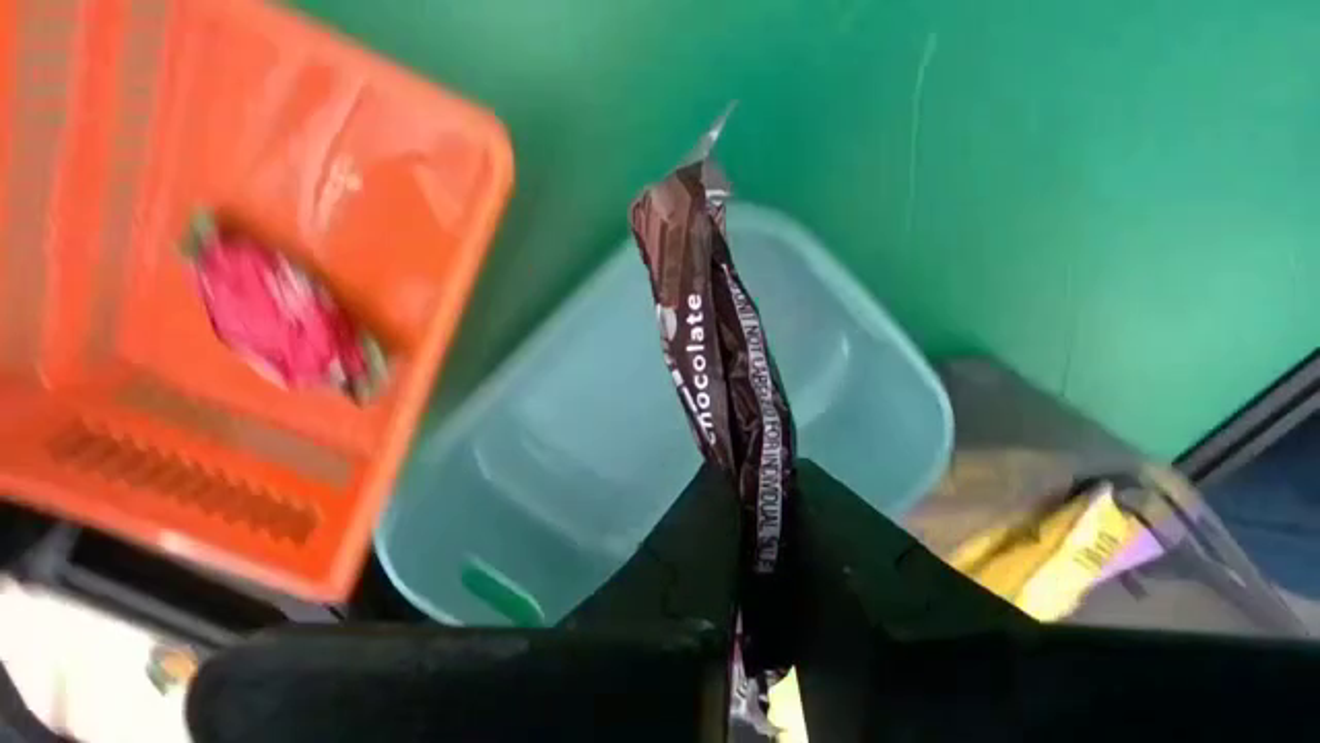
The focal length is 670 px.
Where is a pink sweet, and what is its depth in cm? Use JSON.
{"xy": [279, 320], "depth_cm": 20.3}
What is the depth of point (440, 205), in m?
0.204
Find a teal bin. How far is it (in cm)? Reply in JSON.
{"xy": [617, 446], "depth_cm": 24.7}
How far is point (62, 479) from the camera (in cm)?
19.0
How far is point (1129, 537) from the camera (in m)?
0.238
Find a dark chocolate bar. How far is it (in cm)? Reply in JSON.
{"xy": [720, 393], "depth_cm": 9.2}
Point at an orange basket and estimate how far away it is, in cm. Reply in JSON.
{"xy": [320, 155], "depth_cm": 19.7}
